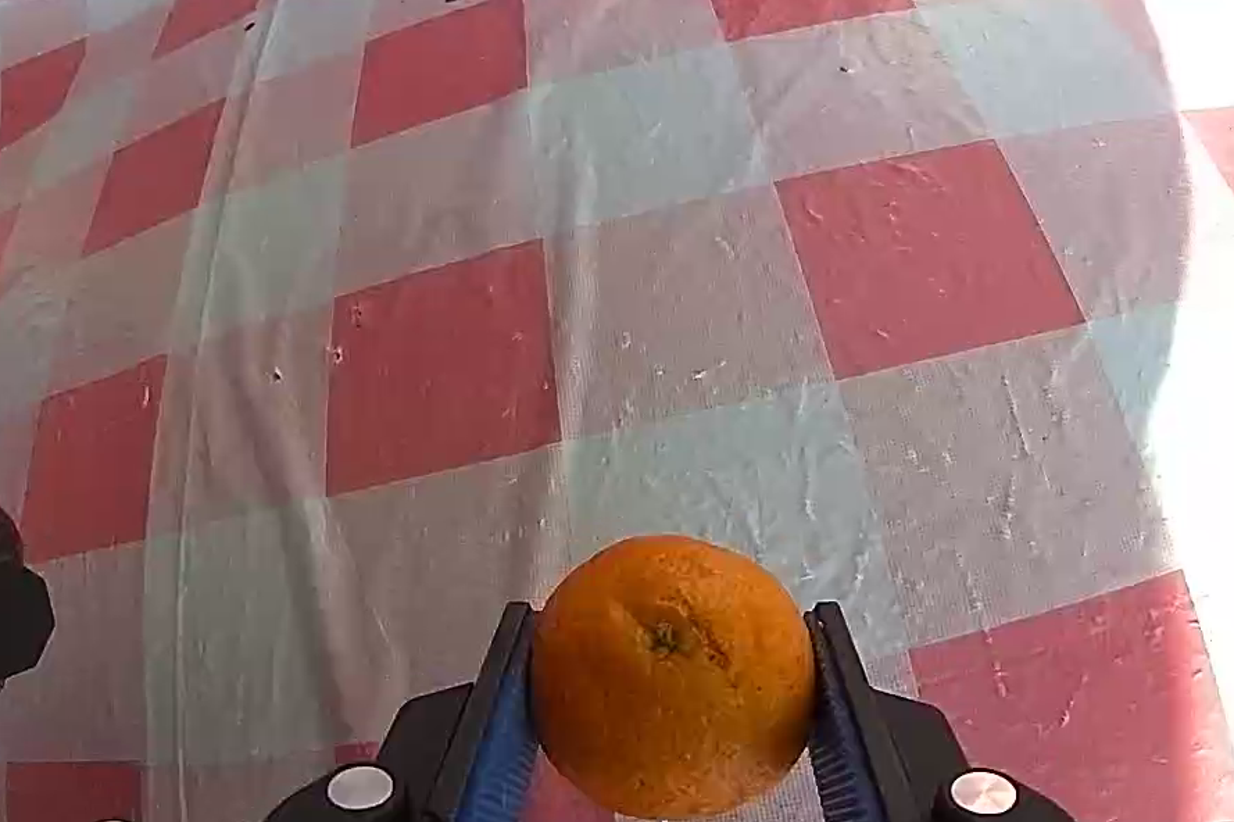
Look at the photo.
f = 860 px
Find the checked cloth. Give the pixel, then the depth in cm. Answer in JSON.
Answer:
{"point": [945, 247], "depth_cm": 17.9}
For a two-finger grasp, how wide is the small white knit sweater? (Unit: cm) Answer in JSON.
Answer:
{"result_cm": null}
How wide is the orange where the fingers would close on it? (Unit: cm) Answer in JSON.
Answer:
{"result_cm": 3.4}
